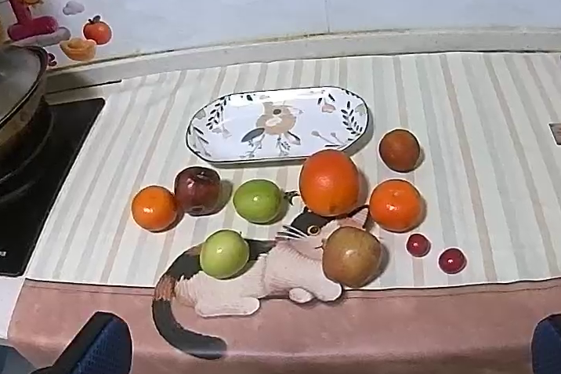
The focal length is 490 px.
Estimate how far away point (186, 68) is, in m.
0.878
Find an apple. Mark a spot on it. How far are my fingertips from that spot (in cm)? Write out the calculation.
Where the fingertips would meet: pixel (334, 312), depth ≈ 12.9 cm
Apple: pixel (197, 188), depth ≈ 60.2 cm
Forward = object depth − fingertip depth = 60.2 − 12.9 = 47.3 cm
Right of the fingertips ≈ -17.1 cm
Down from the fingertips ≈ -2.4 cm
Distance = √(forward² + right² + down²) = √(47.3² + (-17.1)² + (-2.4)²) = 50.4 cm
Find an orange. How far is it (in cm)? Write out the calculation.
Position in the image: (396, 206)
Edges: (369, 205), (423, 205)
Apparent size = 423 − 369 = 54 px
Real size ≈ 6.5 cm
Depth = focal length × real size ÷ apparent size = 490 × 6.5 ÷ 54 = 59.0 cm
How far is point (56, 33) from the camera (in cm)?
81.9
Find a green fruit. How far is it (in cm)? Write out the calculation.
Position in the image: (222, 255)
Edges: (224, 230), (224, 278)
Apparent size = 278 − 230 = 48 px
Real size ≈ 5.6 cm
Depth = focal length × real size ÷ apparent size = 490 × 5.6 ÷ 48 = 57.2 cm
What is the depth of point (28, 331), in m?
0.522
